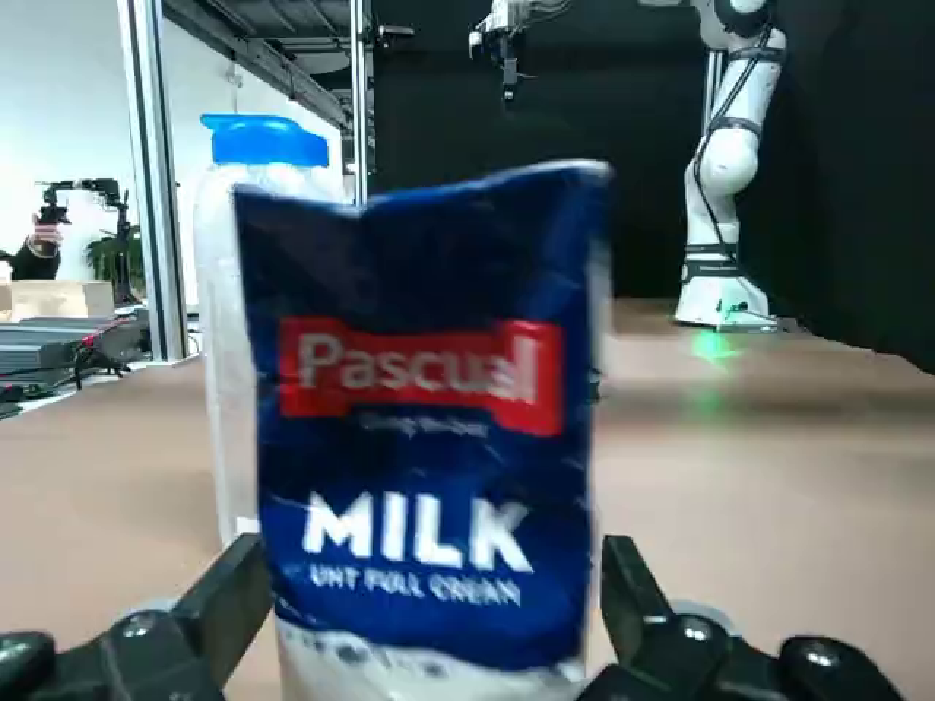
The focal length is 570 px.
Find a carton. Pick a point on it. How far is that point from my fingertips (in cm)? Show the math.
Where the fingertips would meet: pixel (440, 542), depth ≈ 15.6 cm
Carton: pixel (433, 438), depth ≈ 11.5 cm
Ahead = object depth - fingertip depth = 11.5 - 15.6 = -4.1 cm
Right of the fingertips ≈ 0.1 cm
Down from the fingertips ≈ -3.4 cm
Distance = sqrt(ahead^2 + right^2 + down^2) = sqrt((-4.1)^2 + 0.1^2 + (-3.4)^2) = 5.3 cm
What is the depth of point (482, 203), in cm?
10.1
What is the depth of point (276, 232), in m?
0.109
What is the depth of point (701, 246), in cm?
125.4
